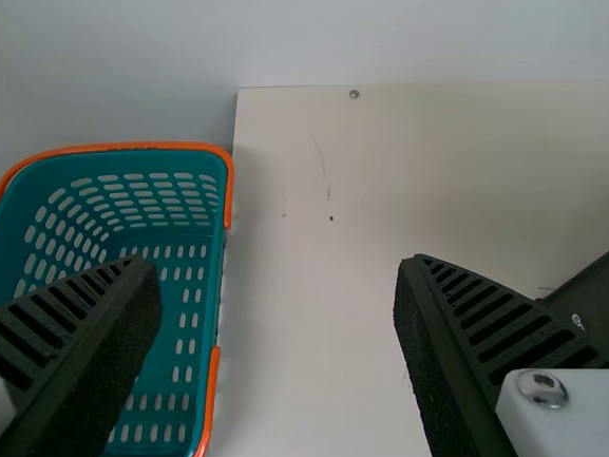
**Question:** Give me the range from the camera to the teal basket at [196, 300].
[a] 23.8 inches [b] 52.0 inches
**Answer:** a

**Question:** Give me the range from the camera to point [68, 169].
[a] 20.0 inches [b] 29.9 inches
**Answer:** a

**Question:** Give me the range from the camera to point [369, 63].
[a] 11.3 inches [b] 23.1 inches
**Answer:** b

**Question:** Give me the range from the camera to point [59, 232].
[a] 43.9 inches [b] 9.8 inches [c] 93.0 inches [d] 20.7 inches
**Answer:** d

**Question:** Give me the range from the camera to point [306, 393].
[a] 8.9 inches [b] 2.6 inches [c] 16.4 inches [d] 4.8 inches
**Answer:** c

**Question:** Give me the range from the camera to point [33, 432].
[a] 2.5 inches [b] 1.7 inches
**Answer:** a

